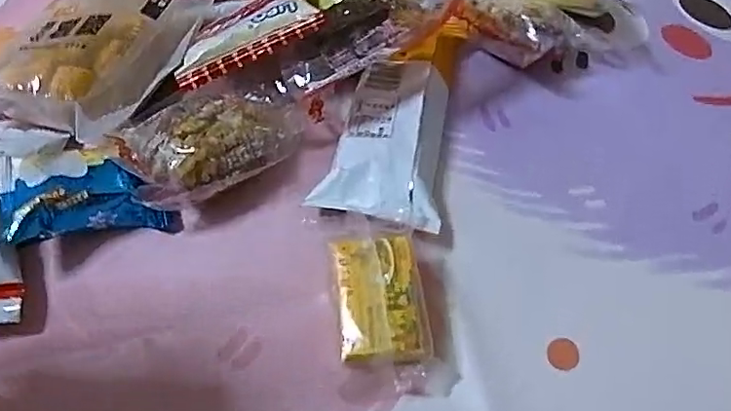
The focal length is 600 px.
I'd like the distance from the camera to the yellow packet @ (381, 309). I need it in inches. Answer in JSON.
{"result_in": 7.5}

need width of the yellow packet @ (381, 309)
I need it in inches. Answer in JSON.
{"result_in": 1.1}

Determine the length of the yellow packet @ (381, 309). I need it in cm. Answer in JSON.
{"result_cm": 4.3}

